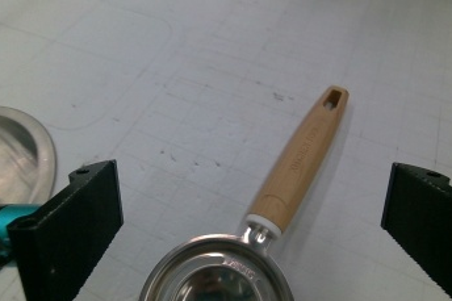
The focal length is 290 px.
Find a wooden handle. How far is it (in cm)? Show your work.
Position in the image: (302, 158)
Endpoints: (285, 147), (318, 167)
Apparent size = sqrt((318 - 285)^2 + (167 - 147)^2) = 39 px
Real size: about 2.2 cm
Depth = focal length * real size / apparent size = 290 * 2.2 / 39 = 16.4 cm
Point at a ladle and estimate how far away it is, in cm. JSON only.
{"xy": [254, 263], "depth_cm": 14.4}
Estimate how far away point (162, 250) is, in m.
0.160
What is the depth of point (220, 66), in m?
0.238
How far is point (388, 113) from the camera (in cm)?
20.8
